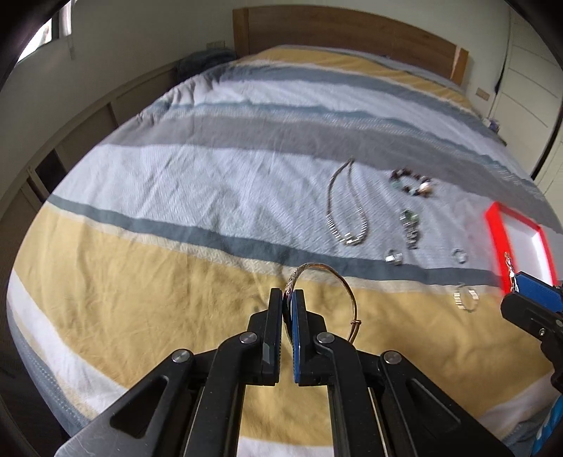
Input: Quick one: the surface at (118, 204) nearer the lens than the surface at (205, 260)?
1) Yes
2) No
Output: 2
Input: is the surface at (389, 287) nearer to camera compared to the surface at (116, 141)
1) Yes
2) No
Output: 1
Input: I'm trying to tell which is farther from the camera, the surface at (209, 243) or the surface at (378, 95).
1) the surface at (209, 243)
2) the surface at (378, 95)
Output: 2
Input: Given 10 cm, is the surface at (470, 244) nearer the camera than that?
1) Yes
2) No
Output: 2
